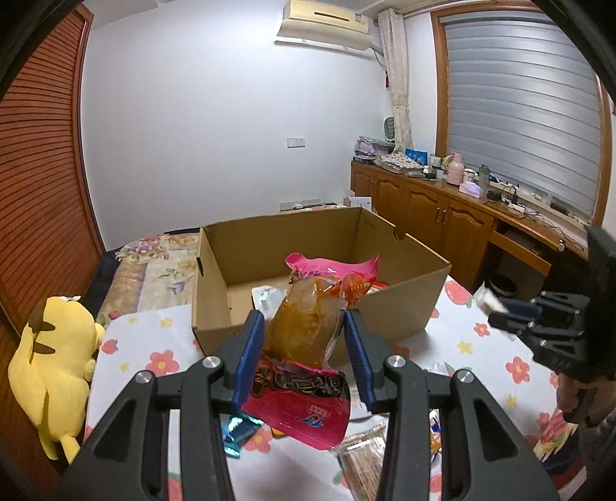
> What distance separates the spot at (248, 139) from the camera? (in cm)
176 centimeters
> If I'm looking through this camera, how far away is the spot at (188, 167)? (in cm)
167 centimeters
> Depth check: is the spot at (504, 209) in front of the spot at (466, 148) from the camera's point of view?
yes
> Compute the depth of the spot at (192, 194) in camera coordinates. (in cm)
179 centimeters
